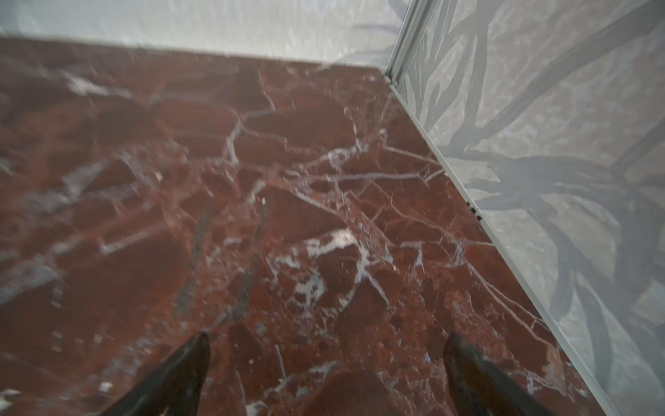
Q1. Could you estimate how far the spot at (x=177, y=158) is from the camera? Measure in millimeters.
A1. Seen from the camera, the spot at (x=177, y=158) lies at a depth of 243mm.

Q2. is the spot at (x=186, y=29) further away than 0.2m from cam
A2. yes

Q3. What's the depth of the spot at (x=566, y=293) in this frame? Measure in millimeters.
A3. In camera coordinates, the spot at (x=566, y=293) has a depth of 267mm.

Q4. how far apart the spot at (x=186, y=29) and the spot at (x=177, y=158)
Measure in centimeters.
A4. The direct distance between the spot at (x=186, y=29) and the spot at (x=177, y=158) works out to 25.7cm.

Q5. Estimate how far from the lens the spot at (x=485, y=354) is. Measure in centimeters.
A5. The spot at (x=485, y=354) sits 19.6cm from the camera.

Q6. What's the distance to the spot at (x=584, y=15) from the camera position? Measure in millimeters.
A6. The z-distance from the camera to the spot at (x=584, y=15) is 237mm.

